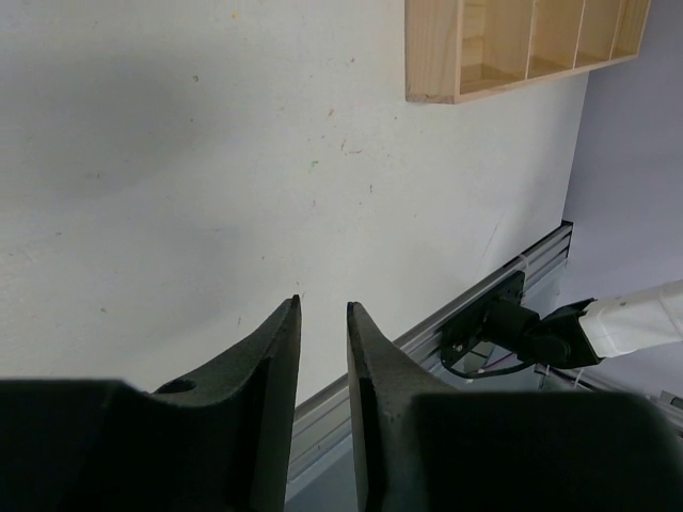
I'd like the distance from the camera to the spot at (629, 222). Close to 67.6cm.
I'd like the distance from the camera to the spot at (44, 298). Close to 21.5cm.
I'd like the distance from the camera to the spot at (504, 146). Close to 49.7cm.
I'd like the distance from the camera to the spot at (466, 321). Close to 54.6cm.
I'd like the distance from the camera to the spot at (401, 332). Close to 46.6cm.
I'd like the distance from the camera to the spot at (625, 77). Close to 60.9cm.
